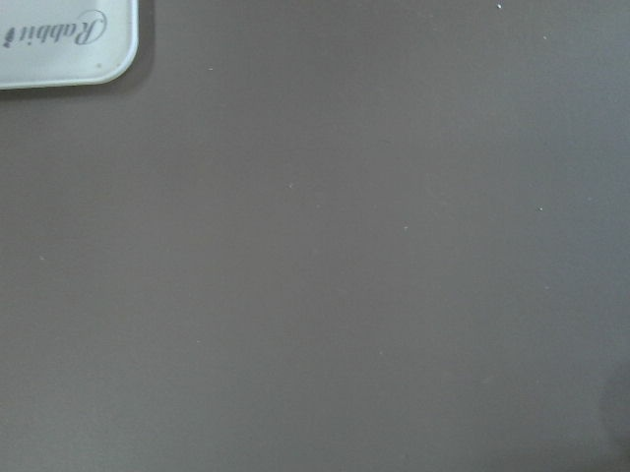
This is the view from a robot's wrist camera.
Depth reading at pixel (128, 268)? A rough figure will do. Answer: around 36 cm
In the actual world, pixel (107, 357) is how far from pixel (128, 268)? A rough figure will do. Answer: around 7 cm
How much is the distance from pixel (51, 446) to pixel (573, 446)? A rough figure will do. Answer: around 41 cm
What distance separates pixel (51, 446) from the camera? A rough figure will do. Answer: around 37 cm
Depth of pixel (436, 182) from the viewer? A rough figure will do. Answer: around 35 cm
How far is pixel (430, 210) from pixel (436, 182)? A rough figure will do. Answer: around 2 cm
